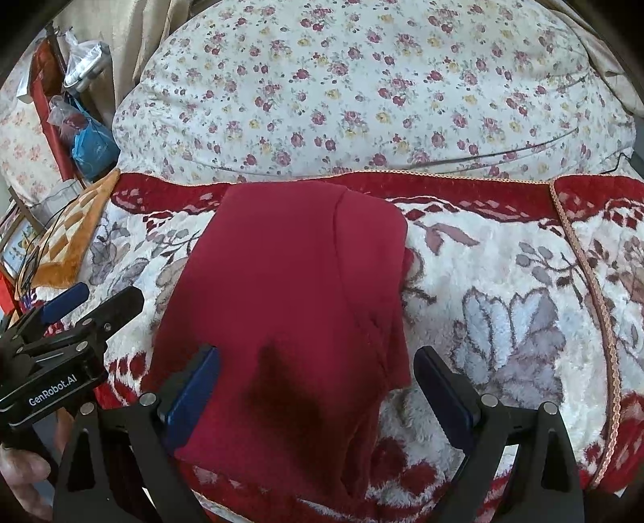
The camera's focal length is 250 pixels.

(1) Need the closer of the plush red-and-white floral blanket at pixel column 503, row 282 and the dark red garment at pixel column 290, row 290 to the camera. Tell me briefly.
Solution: I'd say the dark red garment.
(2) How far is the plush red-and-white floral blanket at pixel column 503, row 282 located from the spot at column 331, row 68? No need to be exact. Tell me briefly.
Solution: I'd say 459 mm.
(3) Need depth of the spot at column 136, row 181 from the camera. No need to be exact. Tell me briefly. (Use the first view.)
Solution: 492 mm, roughly.
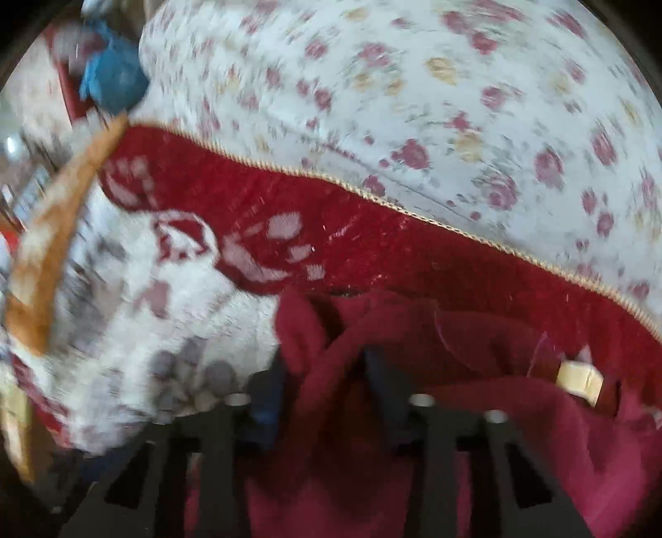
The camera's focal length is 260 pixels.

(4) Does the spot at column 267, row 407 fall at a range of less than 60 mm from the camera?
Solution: no
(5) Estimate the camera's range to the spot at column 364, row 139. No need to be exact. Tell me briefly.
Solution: I'd say 192 mm.
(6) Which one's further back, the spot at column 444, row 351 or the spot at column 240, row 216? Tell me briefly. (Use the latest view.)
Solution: I think the spot at column 240, row 216.
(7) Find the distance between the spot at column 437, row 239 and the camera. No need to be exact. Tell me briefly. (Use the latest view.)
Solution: Estimated at 191 mm.
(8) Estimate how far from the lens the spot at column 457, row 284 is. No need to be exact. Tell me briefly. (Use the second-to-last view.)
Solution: The depth is 207 mm.
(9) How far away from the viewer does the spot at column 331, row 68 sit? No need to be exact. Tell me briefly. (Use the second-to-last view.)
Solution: It's about 346 mm away.
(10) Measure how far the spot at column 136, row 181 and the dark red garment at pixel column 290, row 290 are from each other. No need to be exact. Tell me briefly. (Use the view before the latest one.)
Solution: approx 626 mm
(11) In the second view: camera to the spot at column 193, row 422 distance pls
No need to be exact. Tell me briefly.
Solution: 64 mm or so.
